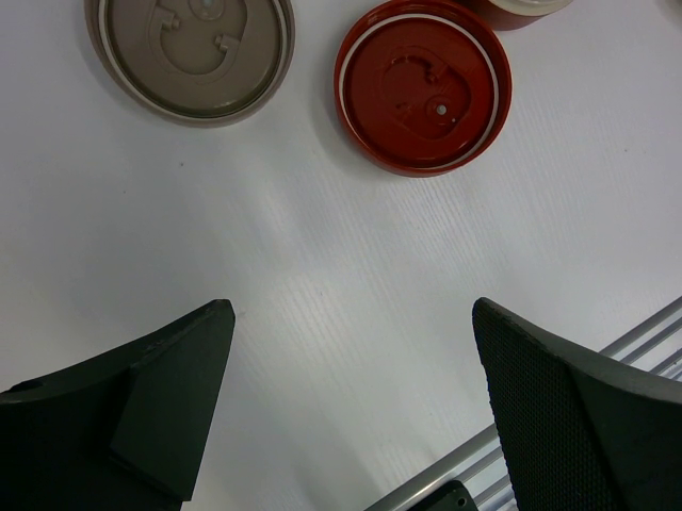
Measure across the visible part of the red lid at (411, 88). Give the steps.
True span ≈ 11.6 cm
Edge pixels: (335, 88), (510, 88)
Span in the image = 510 - 335 = 175 px
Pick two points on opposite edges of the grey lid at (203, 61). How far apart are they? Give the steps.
True span ≈ 10.8 cm
Edge pixels: (104, 61), (289, 61)
Span in the image = 289 - 104 = 185 px
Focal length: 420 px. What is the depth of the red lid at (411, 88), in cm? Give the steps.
Depth = focal length * true span / span in the image = 420 * 11.6 / 175 = 27.8 cm
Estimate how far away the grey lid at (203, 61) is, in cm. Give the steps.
Depth = focal length * true span / span in the image = 420 * 10.8 / 185 = 24.5 cm
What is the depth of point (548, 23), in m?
0.32
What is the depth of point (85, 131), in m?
0.25
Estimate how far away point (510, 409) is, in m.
0.11
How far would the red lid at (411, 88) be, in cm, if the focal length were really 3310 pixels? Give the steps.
Depth = focal length * true span / span in the image = 3310 * 11.6 / 175 = 219.4 cm
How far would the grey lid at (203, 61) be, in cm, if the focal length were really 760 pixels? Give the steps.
Depth = focal length * true span / span in the image = 760 * 10.8 / 185 = 44.4 cm
